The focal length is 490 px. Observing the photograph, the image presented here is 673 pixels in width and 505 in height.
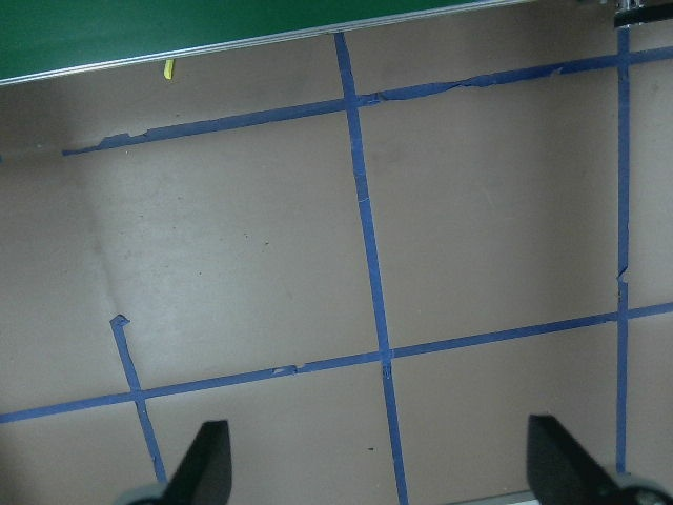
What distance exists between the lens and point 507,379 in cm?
50.2

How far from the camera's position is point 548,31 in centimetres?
41.4

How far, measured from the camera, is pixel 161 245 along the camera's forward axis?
1.460ft

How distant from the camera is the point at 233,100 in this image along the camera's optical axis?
41.5 cm

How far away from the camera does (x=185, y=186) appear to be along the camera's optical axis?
43.2 cm

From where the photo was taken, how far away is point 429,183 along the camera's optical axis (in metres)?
0.443

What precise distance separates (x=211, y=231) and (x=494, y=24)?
1.000 feet

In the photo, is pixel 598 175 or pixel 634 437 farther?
pixel 634 437

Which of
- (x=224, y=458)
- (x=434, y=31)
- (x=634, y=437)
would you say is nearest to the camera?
(x=224, y=458)

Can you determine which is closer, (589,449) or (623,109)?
(623,109)

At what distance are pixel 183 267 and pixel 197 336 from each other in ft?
0.229

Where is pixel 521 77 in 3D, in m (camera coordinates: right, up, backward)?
(0.157, 0.152, -0.423)

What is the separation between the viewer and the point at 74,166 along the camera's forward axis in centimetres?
42.2

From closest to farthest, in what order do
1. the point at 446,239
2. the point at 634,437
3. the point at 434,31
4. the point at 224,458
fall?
the point at 224,458 < the point at 434,31 < the point at 446,239 < the point at 634,437

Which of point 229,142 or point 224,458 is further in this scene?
point 229,142

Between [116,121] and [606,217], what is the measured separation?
0.453m

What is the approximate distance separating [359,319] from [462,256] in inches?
4.58

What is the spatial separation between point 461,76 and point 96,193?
33.5 centimetres

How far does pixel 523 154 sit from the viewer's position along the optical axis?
1.446 ft

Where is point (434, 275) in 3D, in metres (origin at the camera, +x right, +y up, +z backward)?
(0.090, -0.022, -0.467)

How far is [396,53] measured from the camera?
1.353 ft

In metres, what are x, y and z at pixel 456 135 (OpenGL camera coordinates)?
(0.103, 0.104, -0.433)

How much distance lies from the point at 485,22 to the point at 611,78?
0.410 ft
